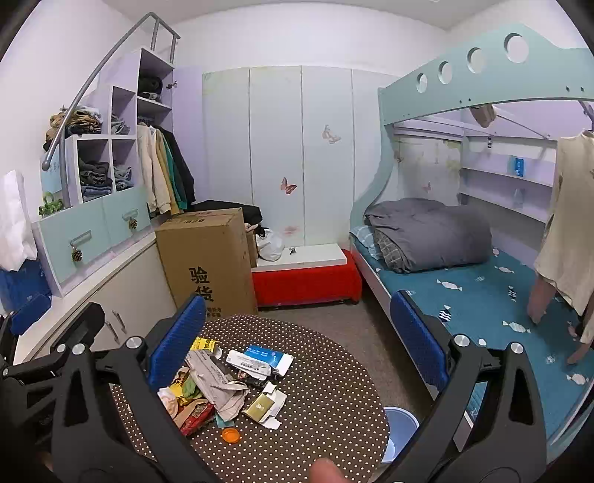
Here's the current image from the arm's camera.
### Next, the distance between the spot at (298, 191) and the spot at (268, 388). In centimeters, please. Return JSON.
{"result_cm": 154}

### How far is the spot at (253, 234) from where the picture was taken? In centimeters, please. Return JSON.
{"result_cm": 157}

### Next, the distance between the spot at (361, 76) and the spot at (103, 255). In centimeters, please. Return JSON.
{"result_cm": 206}

